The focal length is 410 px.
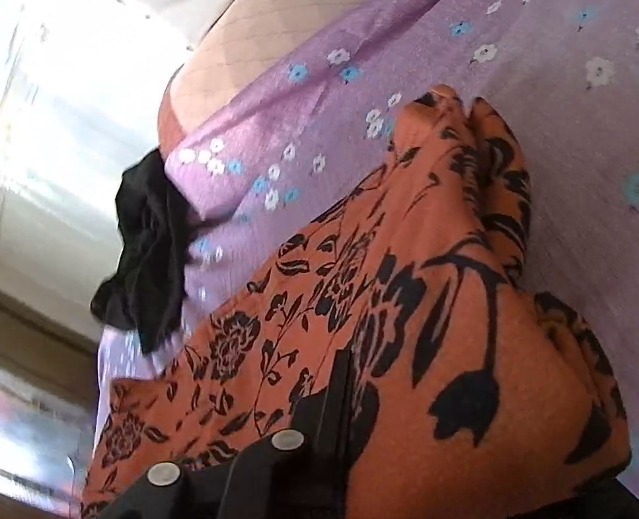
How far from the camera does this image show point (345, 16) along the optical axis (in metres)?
0.422

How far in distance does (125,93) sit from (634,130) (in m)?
0.899

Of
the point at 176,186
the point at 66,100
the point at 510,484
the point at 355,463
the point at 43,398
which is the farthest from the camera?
the point at 43,398

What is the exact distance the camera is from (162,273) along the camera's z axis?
602 millimetres

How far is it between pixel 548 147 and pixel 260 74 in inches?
15.47

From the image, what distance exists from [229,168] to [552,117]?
17.80 inches

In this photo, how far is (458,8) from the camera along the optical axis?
1.160ft

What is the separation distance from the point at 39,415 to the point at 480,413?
4.242 feet

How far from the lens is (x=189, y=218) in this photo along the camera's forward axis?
63.2cm

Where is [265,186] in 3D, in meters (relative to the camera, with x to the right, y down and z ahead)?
(-0.067, -0.087, 0.486)

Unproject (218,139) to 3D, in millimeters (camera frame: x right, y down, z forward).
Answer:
(-145, -167, 544)

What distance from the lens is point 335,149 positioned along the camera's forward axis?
1.372ft

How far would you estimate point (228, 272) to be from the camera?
47.5cm

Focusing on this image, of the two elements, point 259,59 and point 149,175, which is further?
point 149,175

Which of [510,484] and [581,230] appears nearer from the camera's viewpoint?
[510,484]

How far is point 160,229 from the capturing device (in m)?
0.674

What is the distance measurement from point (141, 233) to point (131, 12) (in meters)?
0.445

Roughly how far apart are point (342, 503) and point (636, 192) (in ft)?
0.613

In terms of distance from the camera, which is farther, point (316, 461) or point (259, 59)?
point (259, 59)

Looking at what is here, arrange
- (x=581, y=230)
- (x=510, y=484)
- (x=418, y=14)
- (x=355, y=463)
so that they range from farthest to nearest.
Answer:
(x=418, y=14)
(x=581, y=230)
(x=355, y=463)
(x=510, y=484)

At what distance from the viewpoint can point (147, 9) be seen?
0.564 m

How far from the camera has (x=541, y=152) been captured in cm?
20.9

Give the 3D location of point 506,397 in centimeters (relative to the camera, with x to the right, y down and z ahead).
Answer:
(2.9, 2.2, 5.7)
